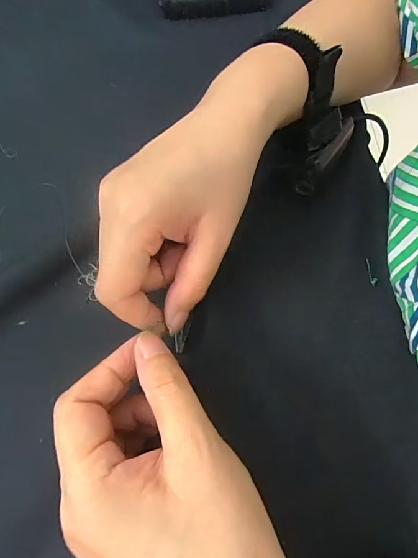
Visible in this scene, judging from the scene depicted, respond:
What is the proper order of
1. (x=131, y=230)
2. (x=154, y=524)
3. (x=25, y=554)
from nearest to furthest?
1. (x=154, y=524)
2. (x=131, y=230)
3. (x=25, y=554)

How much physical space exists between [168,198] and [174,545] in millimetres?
137

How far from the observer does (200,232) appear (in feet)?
0.619

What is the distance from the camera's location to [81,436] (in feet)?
0.535

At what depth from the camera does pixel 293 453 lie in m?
0.236

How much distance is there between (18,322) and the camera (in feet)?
0.830

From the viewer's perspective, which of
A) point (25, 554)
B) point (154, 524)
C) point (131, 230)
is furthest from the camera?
point (25, 554)

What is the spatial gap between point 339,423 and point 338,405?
0.010 m

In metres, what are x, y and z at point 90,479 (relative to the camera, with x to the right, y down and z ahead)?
(-0.045, 0.075, 0.152)

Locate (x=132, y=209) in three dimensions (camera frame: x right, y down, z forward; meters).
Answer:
(-0.036, -0.034, 0.173)

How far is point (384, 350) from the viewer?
239 millimetres

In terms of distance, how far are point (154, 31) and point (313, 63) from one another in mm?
218

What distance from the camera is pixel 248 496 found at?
158 mm

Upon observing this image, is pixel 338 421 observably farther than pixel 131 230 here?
Yes

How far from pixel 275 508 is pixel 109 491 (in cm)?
11.6

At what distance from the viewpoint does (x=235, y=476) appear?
15.9 cm

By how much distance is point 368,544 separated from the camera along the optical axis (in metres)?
0.208

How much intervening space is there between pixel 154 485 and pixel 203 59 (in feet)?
1.286

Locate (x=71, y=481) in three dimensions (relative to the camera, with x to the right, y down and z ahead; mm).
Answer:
(-52, 76, 153)

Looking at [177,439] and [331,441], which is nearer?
[177,439]

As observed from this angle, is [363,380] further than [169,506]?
Yes

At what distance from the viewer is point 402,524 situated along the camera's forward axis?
0.211m

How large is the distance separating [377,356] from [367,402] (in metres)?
0.029
